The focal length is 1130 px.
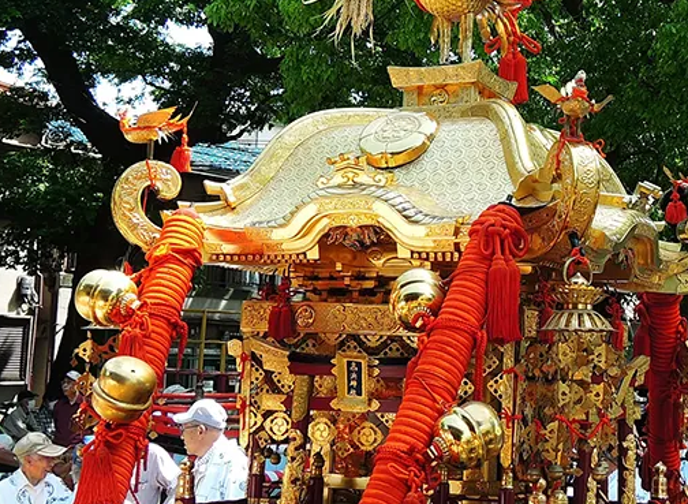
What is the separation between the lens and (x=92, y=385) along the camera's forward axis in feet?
12.0

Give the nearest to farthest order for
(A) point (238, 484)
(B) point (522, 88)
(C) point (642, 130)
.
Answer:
1. (B) point (522, 88)
2. (A) point (238, 484)
3. (C) point (642, 130)

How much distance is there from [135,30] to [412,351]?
1363 cm

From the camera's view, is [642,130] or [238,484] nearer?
[238,484]

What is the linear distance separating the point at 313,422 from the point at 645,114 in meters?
7.40

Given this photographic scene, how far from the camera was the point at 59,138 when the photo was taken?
19409 millimetres

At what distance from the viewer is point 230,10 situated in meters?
12.2

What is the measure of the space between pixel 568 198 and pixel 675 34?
24.3ft

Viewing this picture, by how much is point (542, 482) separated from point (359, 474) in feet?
3.98

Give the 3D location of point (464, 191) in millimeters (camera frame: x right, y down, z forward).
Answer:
(448, -222, 4179)

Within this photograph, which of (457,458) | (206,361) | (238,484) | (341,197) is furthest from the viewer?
(206,361)

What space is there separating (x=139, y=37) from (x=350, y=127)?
1306 centimetres

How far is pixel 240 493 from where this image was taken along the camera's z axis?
24.2 feet

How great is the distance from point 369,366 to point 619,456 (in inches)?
57.4

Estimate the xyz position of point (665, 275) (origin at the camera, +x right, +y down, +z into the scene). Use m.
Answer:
(1.47, 0.11, 5.09)

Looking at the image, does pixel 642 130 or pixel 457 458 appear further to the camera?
pixel 642 130

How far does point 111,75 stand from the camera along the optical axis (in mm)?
17185

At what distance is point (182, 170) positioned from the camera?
15.4 feet

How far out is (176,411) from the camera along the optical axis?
439 cm

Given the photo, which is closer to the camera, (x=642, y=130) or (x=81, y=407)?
(x=81, y=407)

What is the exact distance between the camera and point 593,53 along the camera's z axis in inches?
449

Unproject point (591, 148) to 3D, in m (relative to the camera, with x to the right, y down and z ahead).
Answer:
(0.91, -0.38, 4.08)

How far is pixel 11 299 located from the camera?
77.4 ft
